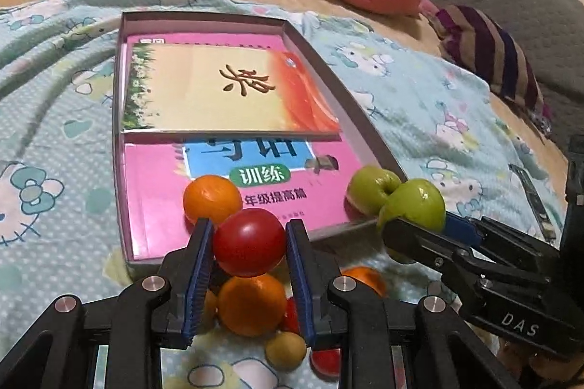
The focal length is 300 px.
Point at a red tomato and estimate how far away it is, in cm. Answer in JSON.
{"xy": [250, 241], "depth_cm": 10.8}
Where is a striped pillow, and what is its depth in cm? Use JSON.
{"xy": [490, 57], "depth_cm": 62.8}
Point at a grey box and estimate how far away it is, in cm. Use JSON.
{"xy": [360, 120], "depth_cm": 28.5}
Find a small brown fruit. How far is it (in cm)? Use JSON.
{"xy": [285, 350], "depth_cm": 13.9}
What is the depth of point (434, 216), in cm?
14.4
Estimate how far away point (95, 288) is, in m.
0.141
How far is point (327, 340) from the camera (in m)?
0.064
